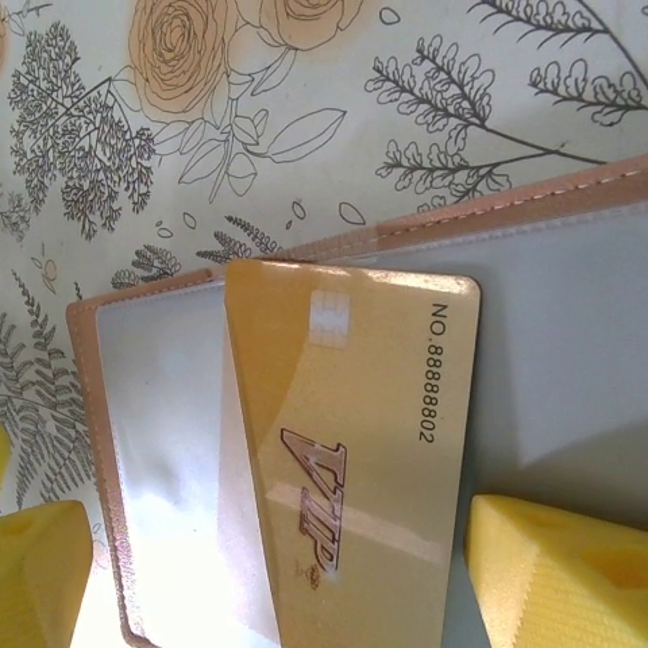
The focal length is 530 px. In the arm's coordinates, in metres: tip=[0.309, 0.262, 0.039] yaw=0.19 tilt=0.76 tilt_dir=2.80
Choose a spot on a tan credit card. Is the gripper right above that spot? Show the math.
Tan credit card: pixel (355, 358)
Spot straight below the gripper: (329, 496)
Gap right in the picture: about 0.006 m
Gap up in the picture: about 0.028 m
Picture right, in the arm's axes = (cos(yaw), sin(yaw)) = (cos(0.19), sin(0.19)) = (0.982, 0.189)
Picture up, in the arm's axes = (-sin(yaw), cos(yaw)) = (-0.189, 0.982)
Move = gap right * picture right + gap up * picture up = 0.006 * (0.982, 0.189) + 0.028 * (-0.189, 0.982) = (0.001, 0.029) m
Target = tip + move = (0.309, 0.262) + (0.001, 0.029) = (0.310, 0.291) m
Length of the move = sqrt(0.001^2 + 0.029^2) = 0.029 m
Lined up (within 0.02 m)? 0.029 >= 0.02, so no
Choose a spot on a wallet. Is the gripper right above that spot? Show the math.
Wallet: pixel (583, 259)
Spot straight below the gripper: (329, 496)
Gap right in the picture: about 0.042 m
Gap up in the picture: about 0.045 m
Picture right, in the arm's axes = (cos(yaw), sin(yaw)) = (cos(0.19), sin(0.19)) = (0.982, 0.189)
Picture up, in the arm's axes = (-sin(yaw), cos(yaw)) = (-0.189, 0.982)
Move = gap right * picture right + gap up * picture up = 0.042 * (0.982, 0.189) + 0.045 * (-0.189, 0.982) = (0.033, 0.052) m
Target = tip + move = (0.309, 0.262) + (0.033, 0.052) = (0.342, 0.314) m
Length of the move = sqrt(0.033^2 + 0.052^2) = 0.062 m
Lined up (within 0.02 m)? 0.062 >= 0.02, so no
